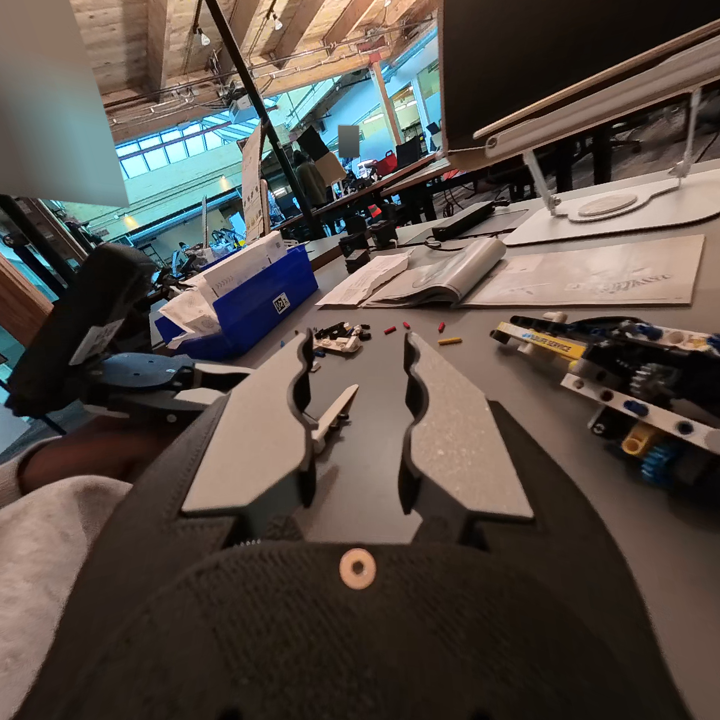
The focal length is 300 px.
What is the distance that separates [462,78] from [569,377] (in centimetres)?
41.2

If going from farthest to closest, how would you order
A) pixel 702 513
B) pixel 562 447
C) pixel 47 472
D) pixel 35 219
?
1. pixel 35 219
2. pixel 47 472
3. pixel 562 447
4. pixel 702 513

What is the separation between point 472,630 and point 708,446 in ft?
0.386

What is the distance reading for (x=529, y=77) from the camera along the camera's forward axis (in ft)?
1.082

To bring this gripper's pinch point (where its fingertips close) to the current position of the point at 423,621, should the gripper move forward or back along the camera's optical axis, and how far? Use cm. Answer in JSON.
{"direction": "back", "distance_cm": 10.9}

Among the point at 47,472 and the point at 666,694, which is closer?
the point at 666,694

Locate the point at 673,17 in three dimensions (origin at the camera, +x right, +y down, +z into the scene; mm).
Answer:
(264, -288, 254)

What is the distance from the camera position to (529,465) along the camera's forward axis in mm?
72

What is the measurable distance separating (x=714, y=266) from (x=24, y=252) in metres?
1.145

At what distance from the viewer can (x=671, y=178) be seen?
1.366 feet

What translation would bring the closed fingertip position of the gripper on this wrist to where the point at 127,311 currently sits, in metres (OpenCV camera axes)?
(-0.164, -0.020, 0.061)

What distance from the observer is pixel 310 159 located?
2.830 metres

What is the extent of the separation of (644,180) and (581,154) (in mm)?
2625

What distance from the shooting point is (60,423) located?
3167 millimetres

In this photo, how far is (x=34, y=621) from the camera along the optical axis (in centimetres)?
13.1

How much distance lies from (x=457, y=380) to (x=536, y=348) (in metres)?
0.150

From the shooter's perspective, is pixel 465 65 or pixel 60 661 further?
pixel 465 65

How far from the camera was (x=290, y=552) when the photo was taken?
0.170 feet

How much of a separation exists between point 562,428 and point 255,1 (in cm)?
618.8

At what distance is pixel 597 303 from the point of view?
0.859 ft

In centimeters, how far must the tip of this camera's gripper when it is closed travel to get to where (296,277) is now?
53.8

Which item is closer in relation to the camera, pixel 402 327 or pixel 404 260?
pixel 402 327

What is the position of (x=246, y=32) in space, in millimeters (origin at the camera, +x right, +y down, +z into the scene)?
(-1634, -4728, 4365)

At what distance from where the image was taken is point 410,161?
3.266 m

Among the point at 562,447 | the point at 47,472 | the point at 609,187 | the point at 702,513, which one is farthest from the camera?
the point at 609,187

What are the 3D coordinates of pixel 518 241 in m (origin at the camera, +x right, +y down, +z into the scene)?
(0.236, -0.176, 0.448)

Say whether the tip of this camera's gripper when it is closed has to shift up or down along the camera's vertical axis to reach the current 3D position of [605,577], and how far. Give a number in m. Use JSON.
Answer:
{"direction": "down", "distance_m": 0.052}
